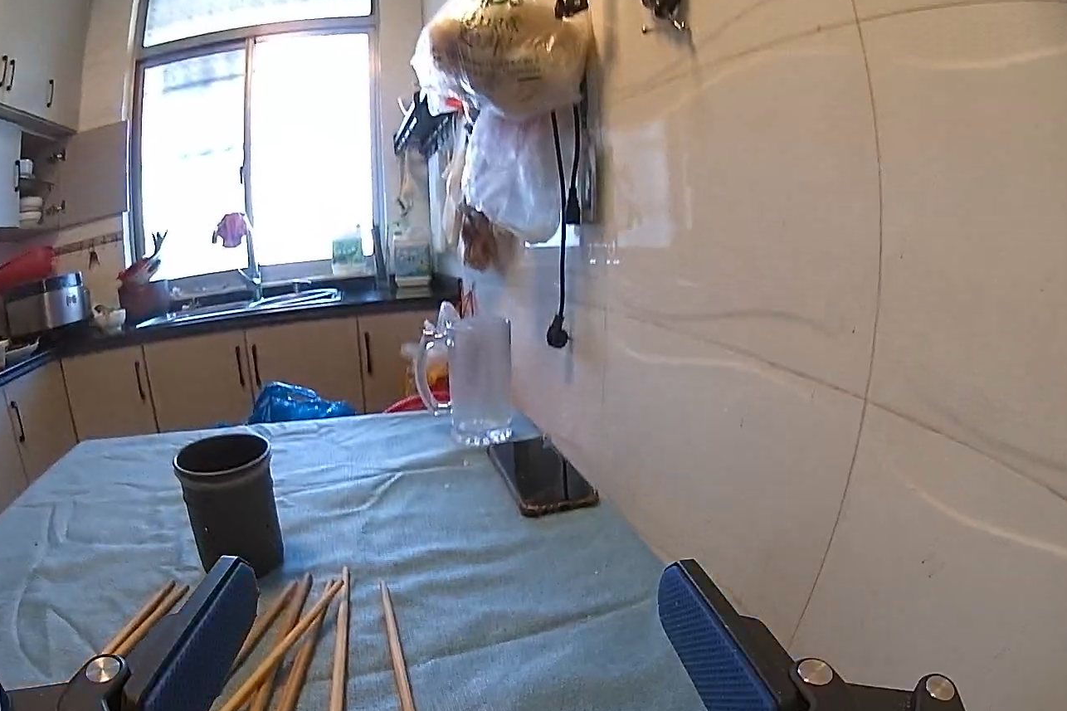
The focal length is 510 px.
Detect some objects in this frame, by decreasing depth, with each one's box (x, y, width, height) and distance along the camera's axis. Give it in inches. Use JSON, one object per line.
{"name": "metal sink", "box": [136, 287, 206, 42], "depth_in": 64.2}
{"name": "rice cooker", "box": [2, 271, 88, 69], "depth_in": 51.2}
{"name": "blue plastic bag", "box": [248, 382, 109, 42], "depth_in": 42.2}
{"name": "white plastic bag", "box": [463, 110, 103, 133], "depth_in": 31.0}
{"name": "clear glass pitcher", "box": [415, 305, 97, 142], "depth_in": 23.9}
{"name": "black smartphone", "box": [488, 437, 111, 80], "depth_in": 20.5}
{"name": "black cup", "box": [174, 432, 110, 145], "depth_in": 13.4}

